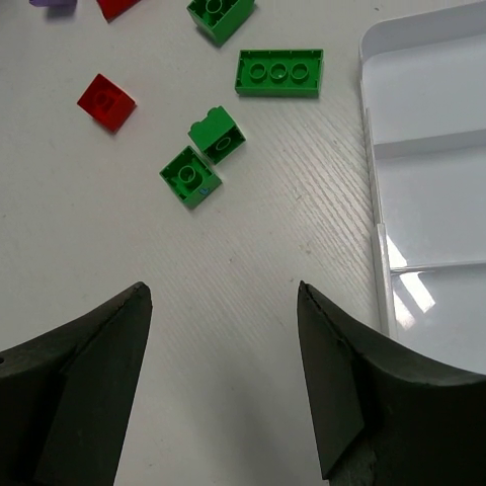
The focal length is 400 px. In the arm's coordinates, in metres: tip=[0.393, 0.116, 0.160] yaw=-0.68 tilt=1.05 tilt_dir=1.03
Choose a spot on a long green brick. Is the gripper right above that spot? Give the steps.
Long green brick: pixel (218, 17)
Spot straight below the gripper: (276, 300)
Gap right in the image ≈ -0.042 m
Gap up in the image ≈ 0.217 m
Image right, in the arm's axes = (cos(yaw), sin(yaw)) = (cos(-0.68), sin(-0.68)) = (0.778, -0.629)
Image up, in the arm's axes = (-sin(yaw), cos(yaw)) = (0.629, 0.778)
Move = gap right × image right + gap up × image up = -0.042 × (0.778, -0.629) + 0.217 × (0.629, 0.778) = (0.104, 0.195) m
New position = tip + move = (0.393, 0.116) + (0.104, 0.195) = (0.497, 0.311) m
Length of the move = √(0.104² + 0.195²) = 0.221 m
Lined up (within 0.02 m)? 0.221 ≥ 0.02, so no
